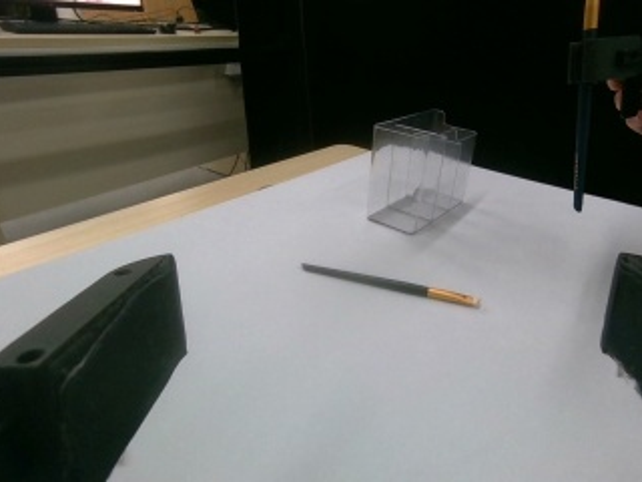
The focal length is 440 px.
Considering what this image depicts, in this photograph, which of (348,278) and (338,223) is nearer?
(348,278)

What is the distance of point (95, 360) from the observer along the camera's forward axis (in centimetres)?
6.3

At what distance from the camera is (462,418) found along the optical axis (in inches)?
9.53

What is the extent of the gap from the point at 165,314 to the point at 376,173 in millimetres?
372

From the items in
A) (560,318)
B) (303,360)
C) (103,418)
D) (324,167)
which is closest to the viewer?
(103,418)

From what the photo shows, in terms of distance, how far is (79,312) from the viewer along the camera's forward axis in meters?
0.067

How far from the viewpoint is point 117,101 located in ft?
4.877

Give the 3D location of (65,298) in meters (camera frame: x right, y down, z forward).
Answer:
(-0.187, 0.042, 0.331)

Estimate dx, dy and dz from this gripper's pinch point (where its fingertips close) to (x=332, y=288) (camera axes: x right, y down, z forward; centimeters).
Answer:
(-0.8, 3.0, 24.0)

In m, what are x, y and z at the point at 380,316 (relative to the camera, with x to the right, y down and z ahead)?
(0.044, 0.056, 0.323)

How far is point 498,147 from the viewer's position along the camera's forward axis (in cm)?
102.9

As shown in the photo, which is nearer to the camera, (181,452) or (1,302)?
(181,452)

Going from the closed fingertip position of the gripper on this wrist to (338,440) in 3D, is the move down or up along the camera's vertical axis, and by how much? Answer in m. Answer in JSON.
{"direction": "down", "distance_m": 0.098}

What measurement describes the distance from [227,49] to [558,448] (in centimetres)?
134.8

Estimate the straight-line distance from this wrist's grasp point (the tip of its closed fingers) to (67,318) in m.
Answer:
0.072

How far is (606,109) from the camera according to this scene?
818mm

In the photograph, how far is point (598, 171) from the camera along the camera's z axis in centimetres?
86.2

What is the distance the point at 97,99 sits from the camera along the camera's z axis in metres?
1.437

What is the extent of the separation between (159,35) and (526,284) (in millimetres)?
1570

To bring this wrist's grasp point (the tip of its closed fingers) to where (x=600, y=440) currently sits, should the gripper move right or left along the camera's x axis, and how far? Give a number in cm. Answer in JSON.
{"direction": "right", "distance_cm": 13.8}

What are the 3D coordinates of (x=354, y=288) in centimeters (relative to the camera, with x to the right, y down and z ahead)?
(2.7, 3.8, 35.3)

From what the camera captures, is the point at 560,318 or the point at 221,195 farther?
the point at 221,195

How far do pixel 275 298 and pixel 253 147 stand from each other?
122.2cm

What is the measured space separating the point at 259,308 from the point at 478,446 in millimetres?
175

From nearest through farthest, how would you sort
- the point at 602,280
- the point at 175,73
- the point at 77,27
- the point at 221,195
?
the point at 602,280
the point at 221,195
the point at 77,27
the point at 175,73

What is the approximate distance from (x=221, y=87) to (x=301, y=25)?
0.516 metres

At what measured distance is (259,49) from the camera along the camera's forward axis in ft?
4.369
